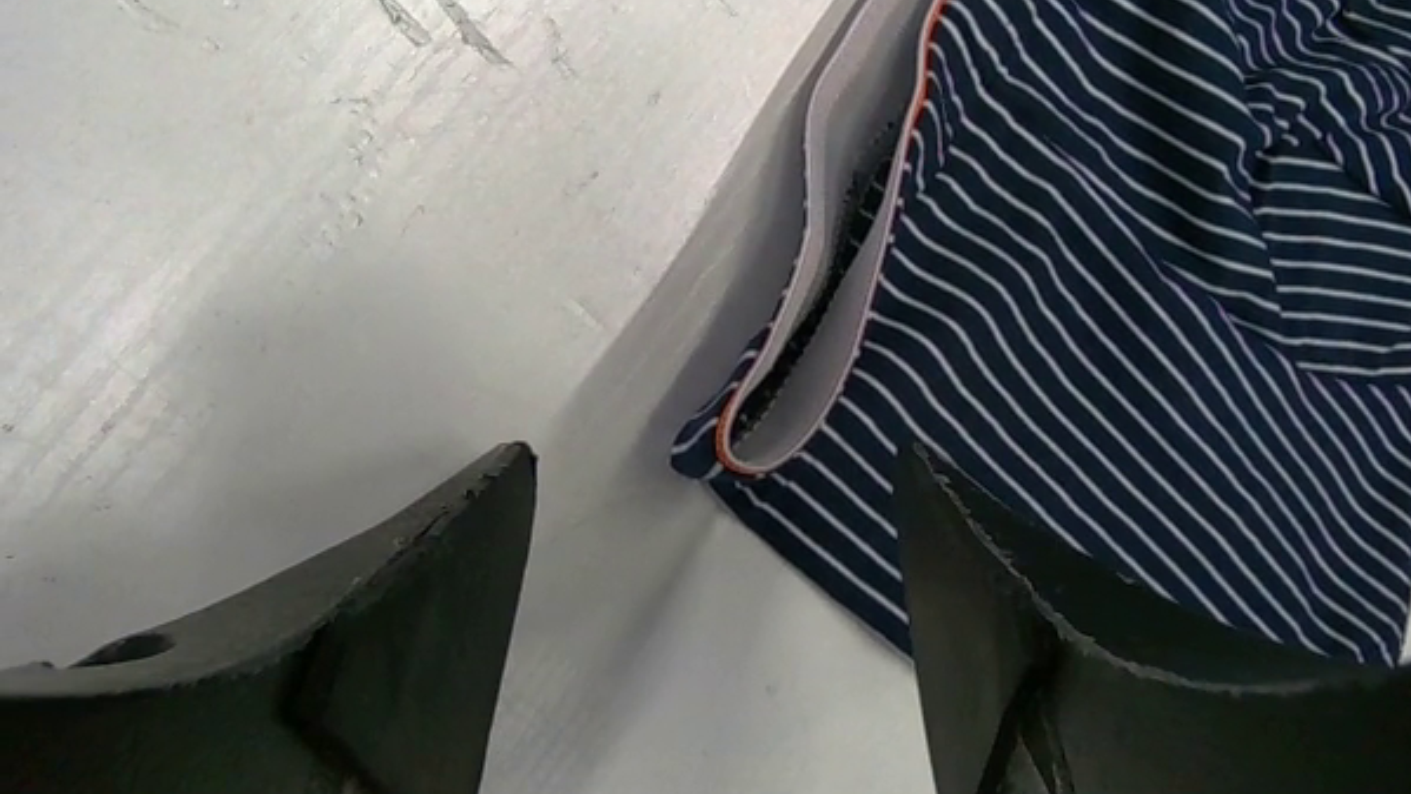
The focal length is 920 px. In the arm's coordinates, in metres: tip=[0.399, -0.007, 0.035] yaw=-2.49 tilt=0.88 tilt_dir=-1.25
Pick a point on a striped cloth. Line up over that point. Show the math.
Striped cloth: at (1190, 300)
Where the gripper would land: (684, 442)
Gap right in the image ≈ 0.122 m
Gap up in the image ≈ 0.026 m
Image right, in the arm's axes = (cos(yaw), sin(yaw)) = (cos(-2.49), sin(-2.49)) = (-0.795, -0.606)
Image up, in the arm's axes = (-sin(yaw), cos(yaw)) = (0.606, -0.795)
Move = gap right · image right + gap up · image up = 0.122 · (-0.795, -0.606) + 0.026 · (0.606, -0.795) = (-0.081, -0.095) m
Target = tip + move = (0.399, -0.007) + (-0.081, -0.095) = (0.318, -0.102) m
Distance to move = √((-0.081)² + (-0.095)²) = 0.125 m
Already lined up (within 0.02 m)? 0.125 ≥ 0.02, so no
